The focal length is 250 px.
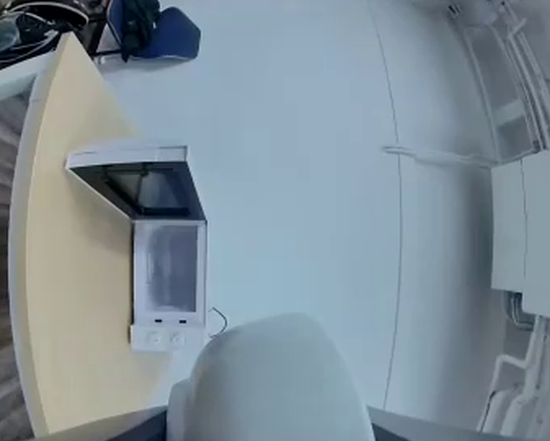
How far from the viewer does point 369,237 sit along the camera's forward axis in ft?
4.595

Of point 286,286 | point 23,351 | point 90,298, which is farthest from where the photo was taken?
point 286,286

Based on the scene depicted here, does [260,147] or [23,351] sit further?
[260,147]

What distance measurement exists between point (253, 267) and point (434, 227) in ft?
3.919

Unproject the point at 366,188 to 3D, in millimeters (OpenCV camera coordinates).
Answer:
(529, -196, 1444)

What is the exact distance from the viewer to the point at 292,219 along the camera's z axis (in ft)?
4.387

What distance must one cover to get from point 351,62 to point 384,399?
221.3 cm

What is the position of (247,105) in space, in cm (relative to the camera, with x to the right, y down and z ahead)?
(-14.7, -66.3, 140.6)

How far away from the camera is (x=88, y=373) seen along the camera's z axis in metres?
0.372

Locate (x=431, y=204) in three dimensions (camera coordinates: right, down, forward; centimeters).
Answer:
(101.5, -13.8, 152.0)

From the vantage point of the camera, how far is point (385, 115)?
1557mm

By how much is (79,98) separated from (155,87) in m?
1.133

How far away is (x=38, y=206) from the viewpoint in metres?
0.297

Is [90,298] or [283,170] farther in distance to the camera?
[283,170]

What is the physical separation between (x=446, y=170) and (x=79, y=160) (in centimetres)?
196.5

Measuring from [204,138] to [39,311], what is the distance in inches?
47.66

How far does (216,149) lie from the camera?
4.372 ft

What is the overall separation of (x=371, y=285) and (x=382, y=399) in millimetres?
777

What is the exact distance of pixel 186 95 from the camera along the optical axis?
136.1 centimetres

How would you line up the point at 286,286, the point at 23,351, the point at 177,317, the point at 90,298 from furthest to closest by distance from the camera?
the point at 286,286, the point at 177,317, the point at 90,298, the point at 23,351

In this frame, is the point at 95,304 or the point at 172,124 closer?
the point at 95,304

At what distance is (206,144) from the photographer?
4.359 ft

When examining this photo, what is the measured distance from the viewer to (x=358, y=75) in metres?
1.574
